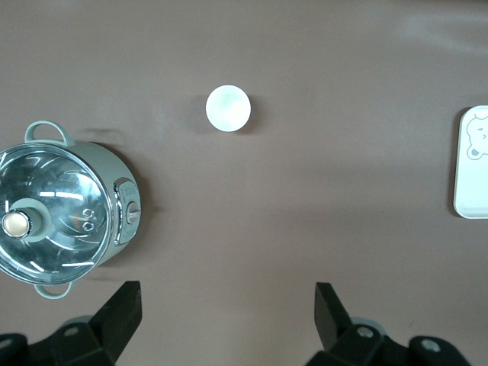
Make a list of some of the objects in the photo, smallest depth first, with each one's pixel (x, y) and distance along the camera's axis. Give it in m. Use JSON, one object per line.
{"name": "white round object", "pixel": [228, 108], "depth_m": 0.516}
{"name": "light green electric pot", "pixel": [67, 206], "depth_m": 0.555}
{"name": "white rectangular case", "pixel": [470, 197], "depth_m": 0.588}

